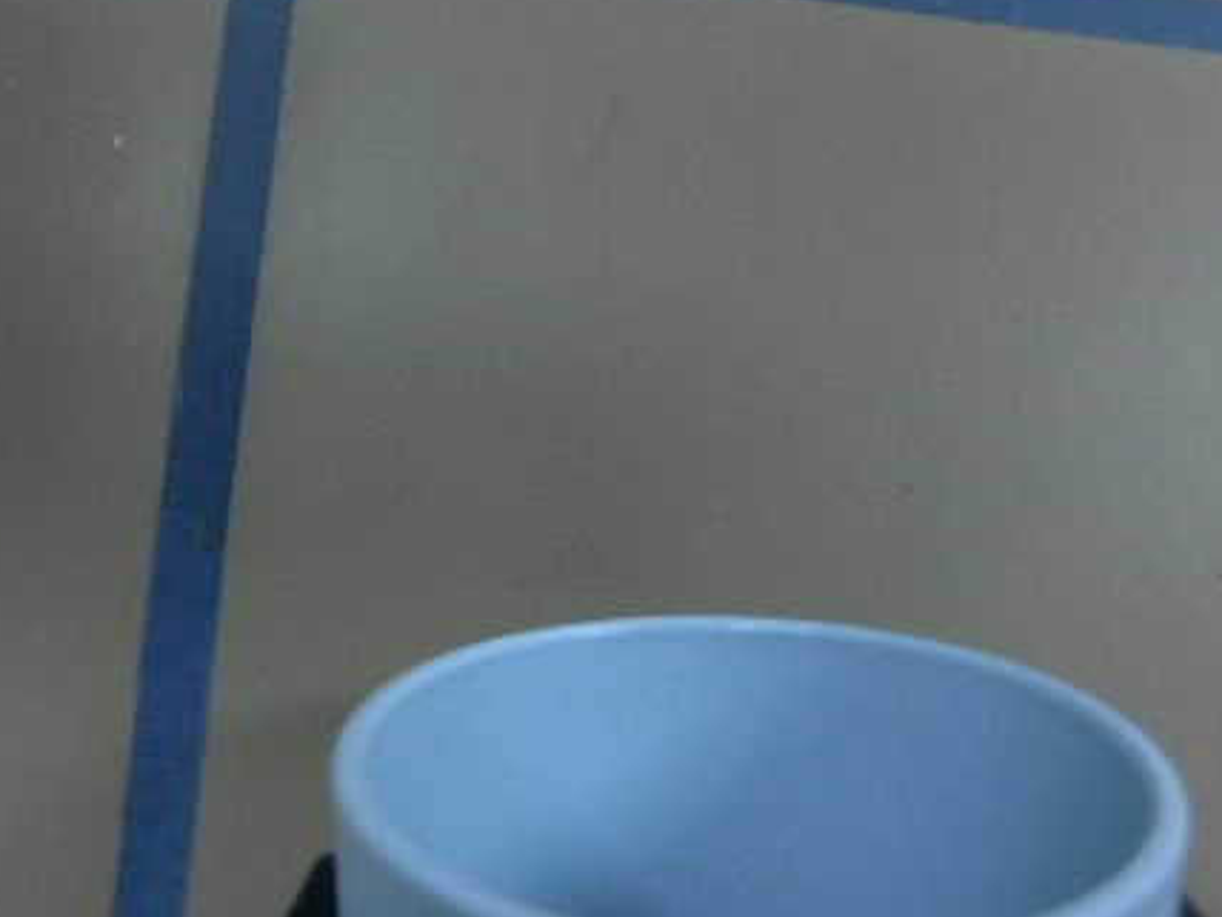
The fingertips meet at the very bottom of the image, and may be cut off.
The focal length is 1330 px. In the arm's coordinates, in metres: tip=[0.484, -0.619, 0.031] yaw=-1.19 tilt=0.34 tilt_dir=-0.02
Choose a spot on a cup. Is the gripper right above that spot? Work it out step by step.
Cup: at (663, 858)
Going straight down, the gripper lands at: (721, 896)
Offset right in the image ≈ -0.007 m
Offset up in the image ≈ 0.005 m
Image right, in the arm's axes = (cos(yaw), sin(yaw)) = (cos(-1.19), sin(-1.19)) = (0.372, -0.928)
Image up, in the arm's axes = (-sin(yaw), cos(yaw)) = (0.928, 0.372)
Move = offset right × image right + offset up × image up = -0.007 × (0.372, -0.928) + 0.005 × (0.928, 0.372) = (0.002, 0.008) m
New position = tip + move = (0.484, -0.619) + (0.002, 0.008) = (0.486, -0.611) m
Length of the move = √(0.002² + 0.008²) = 0.008 m
Lined up (within 0.02 m)? 0.008 < 0.02, so yes
